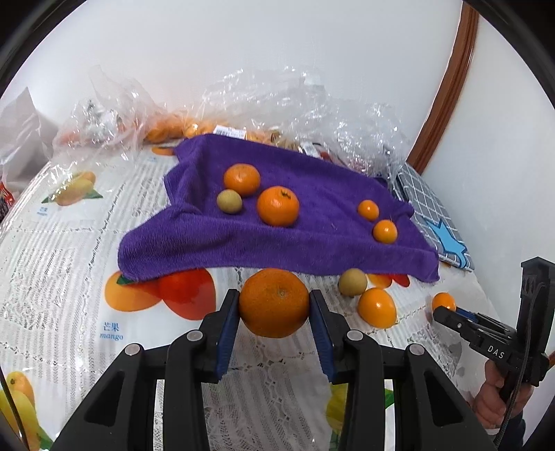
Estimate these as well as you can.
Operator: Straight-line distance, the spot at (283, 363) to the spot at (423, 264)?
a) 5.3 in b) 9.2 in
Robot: b) 9.2 in
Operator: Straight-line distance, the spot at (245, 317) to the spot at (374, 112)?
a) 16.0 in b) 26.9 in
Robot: a) 16.0 in
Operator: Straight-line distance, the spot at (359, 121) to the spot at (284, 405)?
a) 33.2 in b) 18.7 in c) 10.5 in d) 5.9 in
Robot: b) 18.7 in
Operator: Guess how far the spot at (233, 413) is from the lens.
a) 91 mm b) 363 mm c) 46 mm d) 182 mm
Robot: a) 91 mm
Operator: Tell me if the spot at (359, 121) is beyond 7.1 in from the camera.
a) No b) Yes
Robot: b) Yes
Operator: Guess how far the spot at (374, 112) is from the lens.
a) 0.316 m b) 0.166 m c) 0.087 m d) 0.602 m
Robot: a) 0.316 m
